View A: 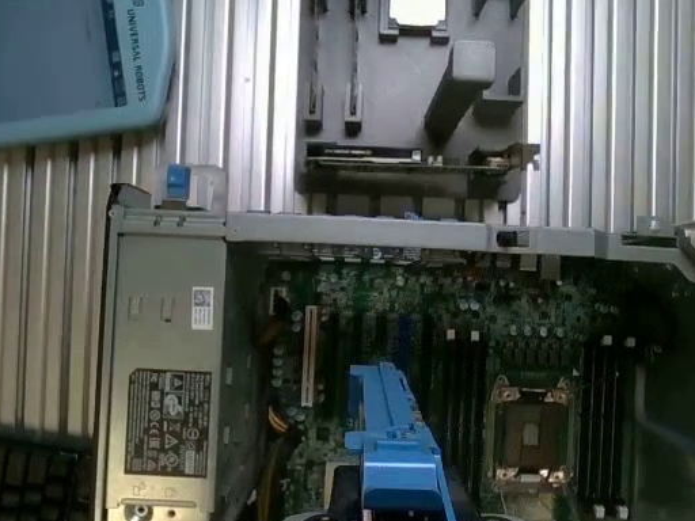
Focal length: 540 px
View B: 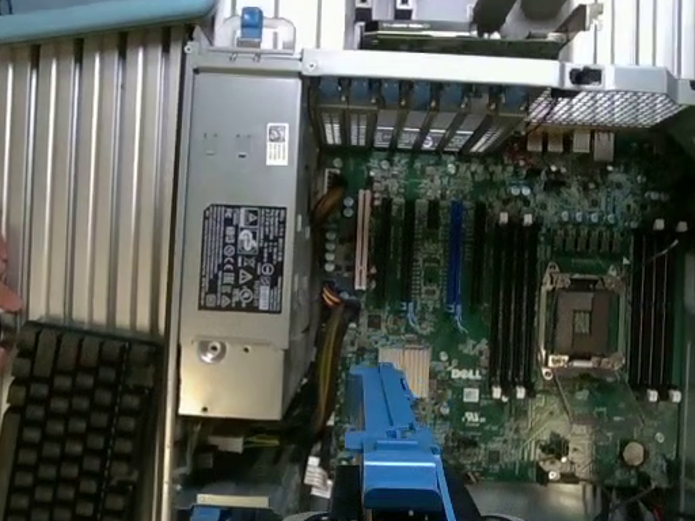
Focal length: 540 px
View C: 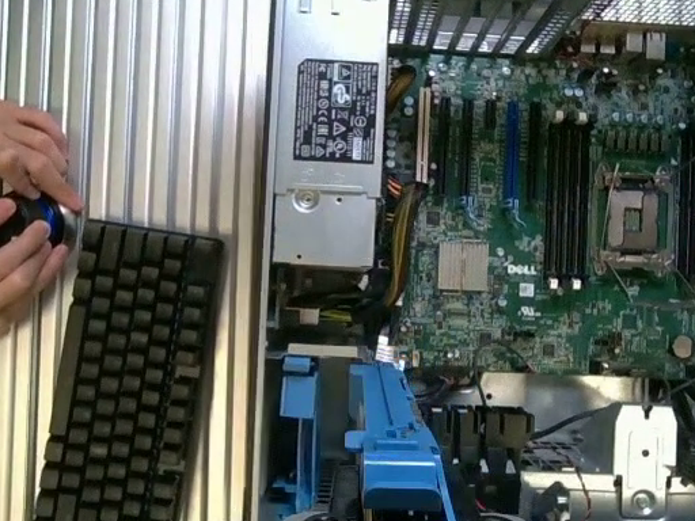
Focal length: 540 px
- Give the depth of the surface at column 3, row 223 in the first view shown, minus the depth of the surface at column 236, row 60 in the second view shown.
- 17.3 centimetres
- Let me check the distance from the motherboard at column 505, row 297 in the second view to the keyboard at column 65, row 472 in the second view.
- approx. 40.8 centimetres
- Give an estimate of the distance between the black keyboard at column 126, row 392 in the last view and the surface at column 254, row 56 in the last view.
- approx. 32.9 centimetres
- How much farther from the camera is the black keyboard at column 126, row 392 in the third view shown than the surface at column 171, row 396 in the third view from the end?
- 14.3 centimetres
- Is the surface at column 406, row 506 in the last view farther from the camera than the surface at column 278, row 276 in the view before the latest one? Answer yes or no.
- no
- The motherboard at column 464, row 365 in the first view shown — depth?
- approx. 46.6 centimetres
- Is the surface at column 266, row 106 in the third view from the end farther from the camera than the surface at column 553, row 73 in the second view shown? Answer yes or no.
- yes
